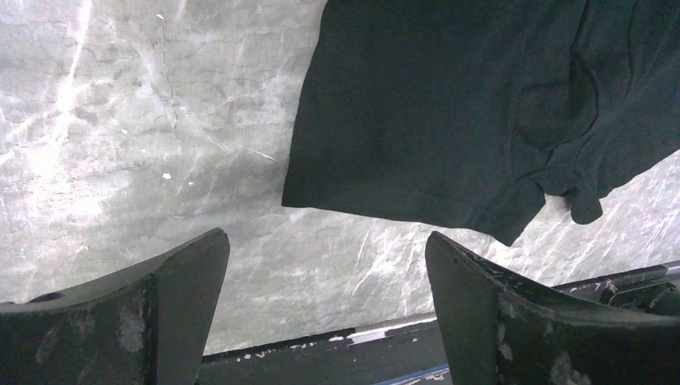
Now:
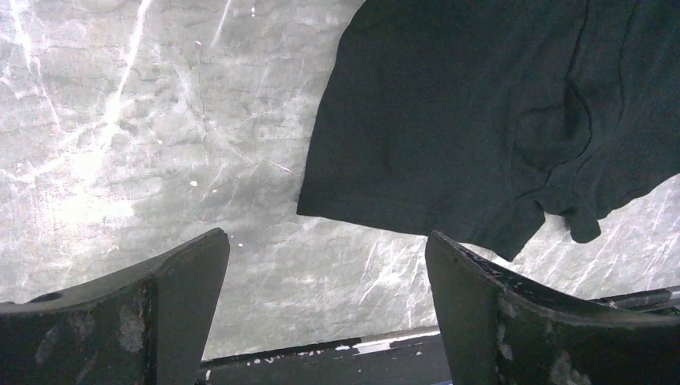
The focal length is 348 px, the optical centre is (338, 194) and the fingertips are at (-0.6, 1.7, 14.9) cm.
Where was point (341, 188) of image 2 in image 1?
[330, 175]
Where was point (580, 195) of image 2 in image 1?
[581, 174]
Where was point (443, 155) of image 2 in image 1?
[439, 137]
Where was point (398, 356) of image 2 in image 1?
[393, 344]
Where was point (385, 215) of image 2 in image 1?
[377, 203]
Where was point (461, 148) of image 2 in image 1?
[458, 129]
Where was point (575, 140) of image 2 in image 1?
[580, 117]
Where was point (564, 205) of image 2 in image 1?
[566, 186]
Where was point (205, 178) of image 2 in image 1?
[179, 170]
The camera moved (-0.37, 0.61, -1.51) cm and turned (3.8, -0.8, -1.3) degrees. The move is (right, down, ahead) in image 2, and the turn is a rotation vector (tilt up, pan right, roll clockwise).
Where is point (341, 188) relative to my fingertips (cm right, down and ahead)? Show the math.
Match in image 1: (330, 175)
Lens distortion: small
Corrected for the turn = (330, 175) rotated by (-3.8, 0.8, 1.3) degrees = (335, 198)
Parallax in y = 198 - 188 = 10 px
Pixels from centre = 198 - 194 = 4 px
Depth = (focal length * move down - pixels from centre * move ahead) / parallax = (348 * 0.61 - 4 * (-1.51)) / 10 = (212.28 - (-6.04)) / 10 = 218.32 / 10 = 21.8 cm
Right of the camera = (x - centre x) * depth / focal length = (341 - 338) * 21.8 / 348 = 0.2 cm
Down from the camera = (y - centre y) * depth / focal length = (188 - 194) * 21.8 / 348 = -0.4 cm
From the fingertips = (right, down, depth) - fingertips = (0.2, -0.4, 21.8) - (-0.6, 1.7, 14.9) = (0.8, -2.1, 6.9) cm
Between the fingers? no
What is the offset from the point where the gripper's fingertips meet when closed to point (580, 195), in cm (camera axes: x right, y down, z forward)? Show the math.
Match in image 1: (581, 174)
Lens distortion: small
Corrected for the turn = (581, 174) rotated by (-3.8, 0.8, 1.3) degrees = (588, 203)
Parallax in x = 588 - 580 = 8 px, too small to triangulate
Depth by eye: about 28.2 cm
Right of the camera: about 19.8 cm
Down from the camera: about 0.0 cm
From the fingertips = (right, down, depth) - fingertips = (19.8, 0.0, 28.2) - (-0.6, 1.7, 14.9) = (20.4, -1.7, 13.3) cm
Between the fingers? no
